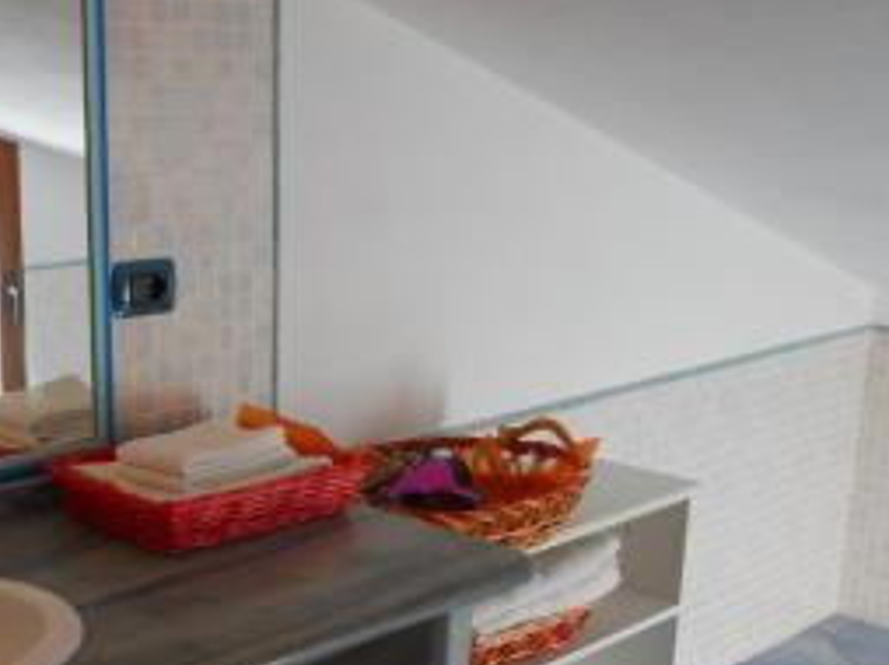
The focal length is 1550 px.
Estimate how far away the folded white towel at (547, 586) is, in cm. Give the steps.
Edge pixels: (474, 613), (620, 564)
Real span ≈ 24.8 cm
Span in the image = √((620 − 474)² + (613 − 564)²) = 154 px
Distance from the camera = focal length × real span ÷ span in the image = 1550 × 24.8 ÷ 154 = 249.6 cm
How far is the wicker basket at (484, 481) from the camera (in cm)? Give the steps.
Edge pixels: (372, 449), (577, 508)
Real span ≈ 32.8 cm
Span in the image = √((577 − 372)² + (508 − 449)²) = 213 px
Distance from the camera = focal length × real span ÷ span in the image = 1550 × 32.8 ÷ 213 = 238.7 cm
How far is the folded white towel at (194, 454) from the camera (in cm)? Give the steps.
Edge pixels: (118, 462), (286, 440)
Real span ≈ 21.8 cm
Span in the image = √((286 − 118)² + (462 − 440)²) = 169 px
Distance from the camera = focal length × real span ÷ span in the image = 1550 × 21.8 ÷ 169 = 199.9 cm
